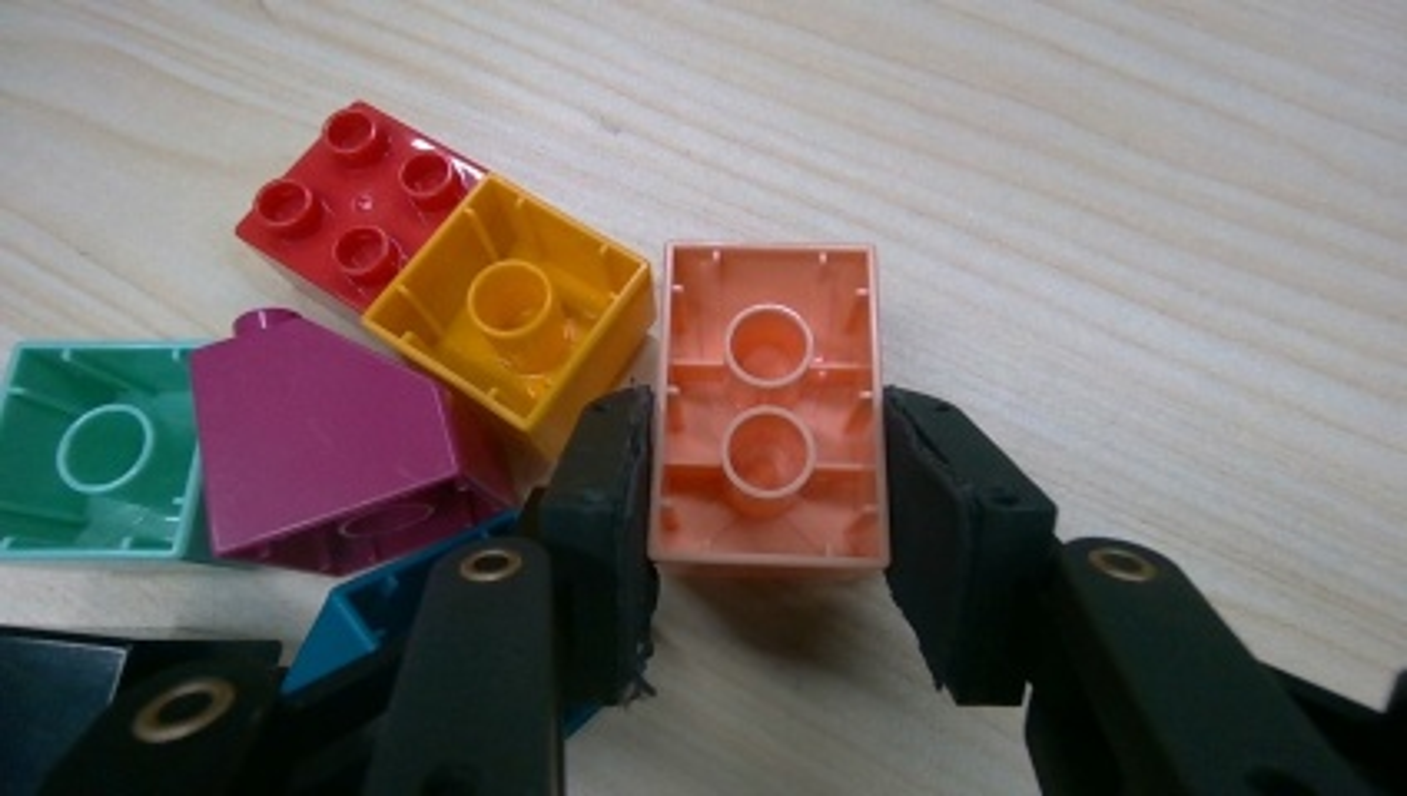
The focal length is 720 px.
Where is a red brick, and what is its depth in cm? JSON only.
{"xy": [350, 190], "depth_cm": 11.9}
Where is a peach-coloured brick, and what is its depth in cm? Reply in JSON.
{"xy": [768, 429], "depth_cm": 8.9}
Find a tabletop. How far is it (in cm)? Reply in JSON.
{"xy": [1159, 200], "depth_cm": 14.1}
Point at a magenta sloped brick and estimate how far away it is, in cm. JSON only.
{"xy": [316, 426], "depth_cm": 9.3}
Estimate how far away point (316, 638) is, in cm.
8.0
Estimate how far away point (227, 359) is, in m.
0.095
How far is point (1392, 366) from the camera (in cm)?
12.9
